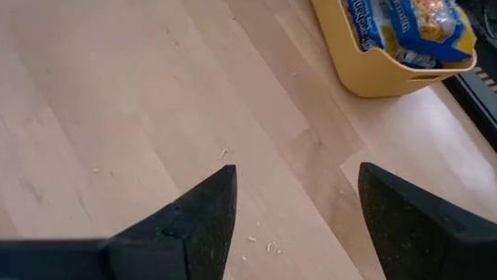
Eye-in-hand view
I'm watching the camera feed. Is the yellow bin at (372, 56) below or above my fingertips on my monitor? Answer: above
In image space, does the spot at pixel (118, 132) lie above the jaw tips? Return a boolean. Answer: true
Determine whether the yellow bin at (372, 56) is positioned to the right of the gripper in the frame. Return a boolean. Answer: true
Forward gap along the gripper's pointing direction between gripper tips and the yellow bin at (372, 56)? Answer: 18.9 centimeters
